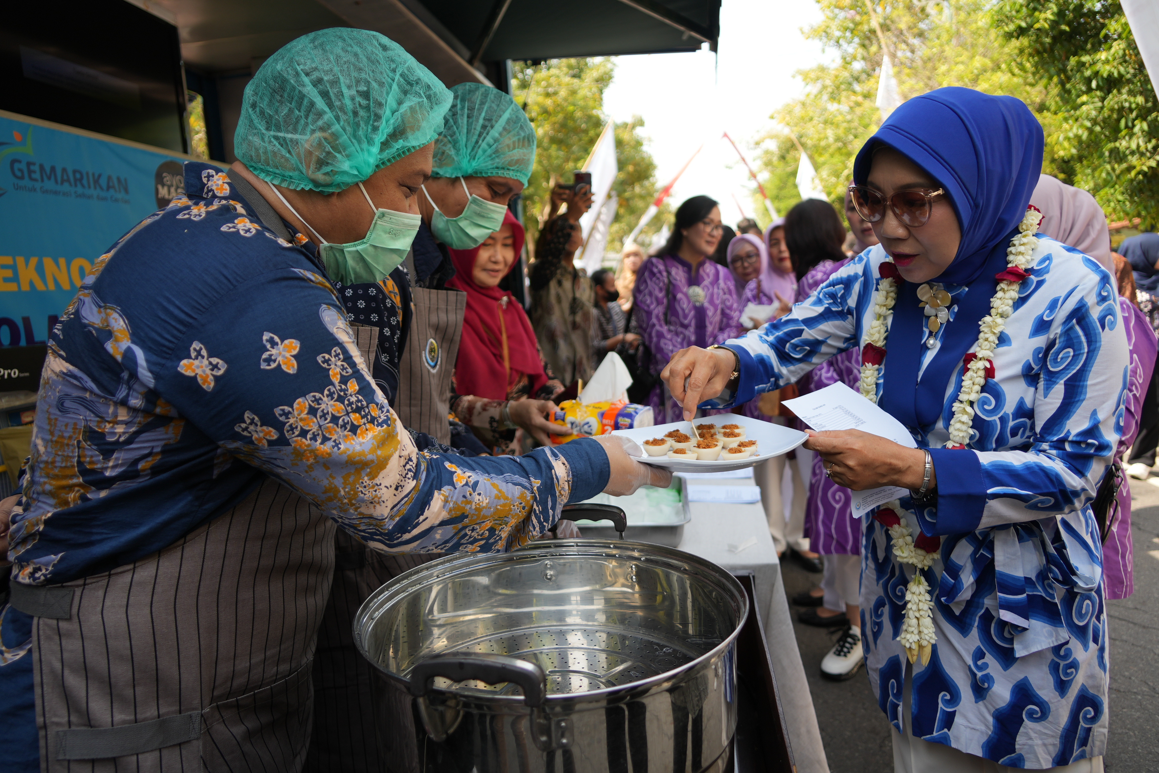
Give me the longest visible dimension of the yellow snack packaging near (598,419).

Probably 7.6in.

Which has the lower depth value, the eyeglasses near (896,202) or the yellow snack packaging near (598,419)?

The eyeglasses.

Which object, the white rectangular plate near (753,430) or the green surgical face mask near (367,248), has more distance to the camera?

Looks like the white rectangular plate.

How long is the jasmine flower garland near (960,422)?

27.3in or so.

Tell me the distance between the camera and the printed paper document near (853,419).

Depth: 47.1in.

